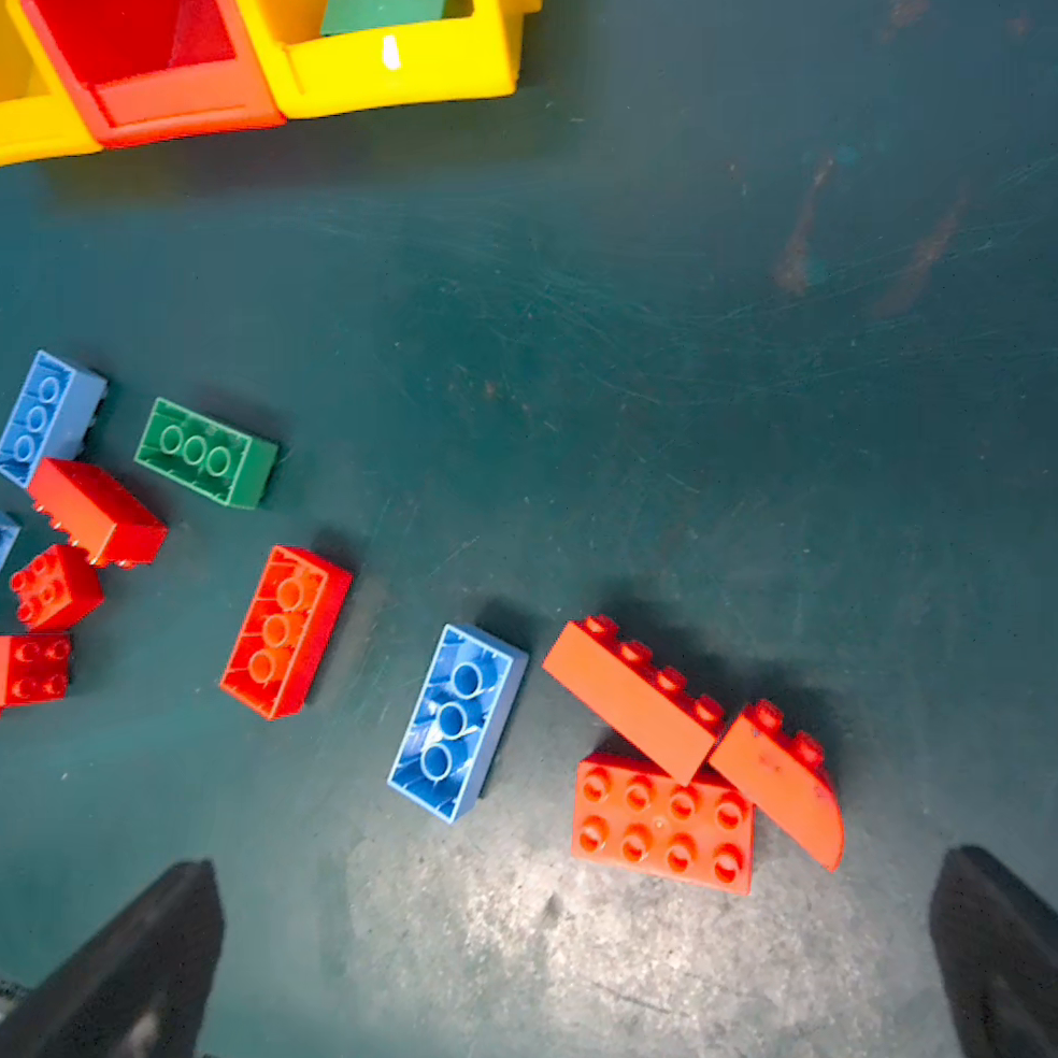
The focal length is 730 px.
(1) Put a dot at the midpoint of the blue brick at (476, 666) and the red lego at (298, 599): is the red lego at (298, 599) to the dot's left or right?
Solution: left
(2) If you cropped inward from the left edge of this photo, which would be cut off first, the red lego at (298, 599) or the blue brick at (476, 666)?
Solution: the red lego
